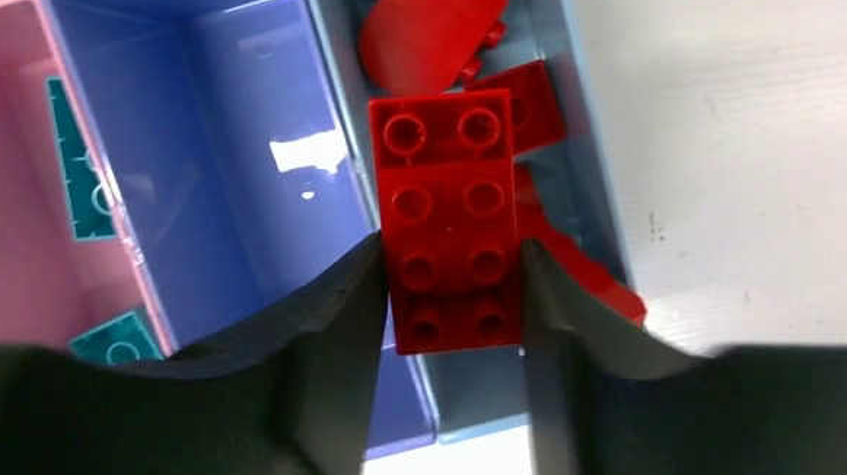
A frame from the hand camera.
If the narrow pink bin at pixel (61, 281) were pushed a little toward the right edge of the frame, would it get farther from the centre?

no

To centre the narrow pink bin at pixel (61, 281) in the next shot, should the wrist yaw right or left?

left

